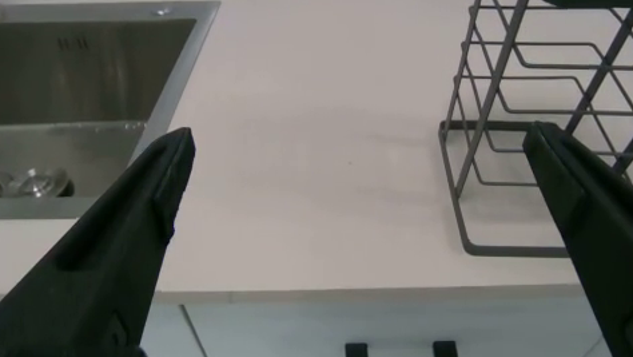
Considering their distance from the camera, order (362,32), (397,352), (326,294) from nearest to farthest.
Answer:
(326,294) → (397,352) → (362,32)

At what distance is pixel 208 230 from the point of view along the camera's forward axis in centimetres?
34.1

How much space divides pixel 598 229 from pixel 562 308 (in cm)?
29.9

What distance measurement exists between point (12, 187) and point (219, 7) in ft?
1.19

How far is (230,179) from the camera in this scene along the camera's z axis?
14.86 inches

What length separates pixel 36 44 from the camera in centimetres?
61.0

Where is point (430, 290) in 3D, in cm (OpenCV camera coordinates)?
(8.0, 7.8, 30.3)

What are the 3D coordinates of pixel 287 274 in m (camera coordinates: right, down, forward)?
(-0.020, 0.068, 0.312)

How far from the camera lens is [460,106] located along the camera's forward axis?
411 mm

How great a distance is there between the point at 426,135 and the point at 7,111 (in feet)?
2.04

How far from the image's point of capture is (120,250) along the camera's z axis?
8.5 centimetres

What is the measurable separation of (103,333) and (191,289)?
0.24 m

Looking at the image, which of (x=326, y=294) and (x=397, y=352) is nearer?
(x=326, y=294)

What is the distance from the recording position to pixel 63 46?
0.61 m

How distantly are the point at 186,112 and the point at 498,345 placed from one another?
37.3 cm

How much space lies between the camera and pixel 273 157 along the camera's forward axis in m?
0.40

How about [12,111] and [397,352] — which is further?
[12,111]

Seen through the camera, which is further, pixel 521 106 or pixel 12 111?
pixel 12 111

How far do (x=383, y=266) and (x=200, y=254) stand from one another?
134mm

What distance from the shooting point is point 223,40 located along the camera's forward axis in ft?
1.80

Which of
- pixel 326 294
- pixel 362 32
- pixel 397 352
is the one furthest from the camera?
pixel 362 32

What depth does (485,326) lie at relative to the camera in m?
0.37

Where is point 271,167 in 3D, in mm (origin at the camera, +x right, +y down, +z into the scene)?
(-39, -10, 387)
